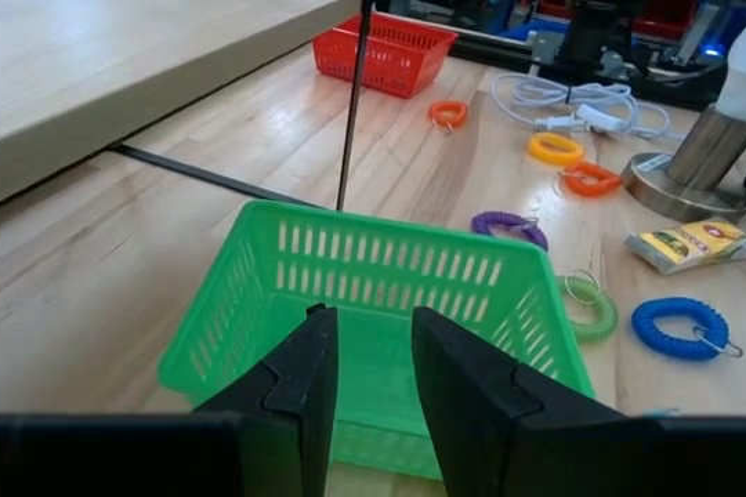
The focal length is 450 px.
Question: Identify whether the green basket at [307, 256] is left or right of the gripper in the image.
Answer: left

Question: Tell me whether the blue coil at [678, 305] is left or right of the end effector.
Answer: right

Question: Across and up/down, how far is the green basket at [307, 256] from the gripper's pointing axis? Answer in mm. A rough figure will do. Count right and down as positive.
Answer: (-26, +29)

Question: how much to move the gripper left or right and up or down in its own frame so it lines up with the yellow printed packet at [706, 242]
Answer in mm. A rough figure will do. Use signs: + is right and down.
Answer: (+252, +45)

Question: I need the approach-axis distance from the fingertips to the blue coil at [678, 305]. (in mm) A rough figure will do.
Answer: 155

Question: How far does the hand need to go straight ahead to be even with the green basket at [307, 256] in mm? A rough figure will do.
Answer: 131

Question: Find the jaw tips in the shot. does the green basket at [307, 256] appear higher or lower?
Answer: higher

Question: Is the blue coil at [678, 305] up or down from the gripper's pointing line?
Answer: down

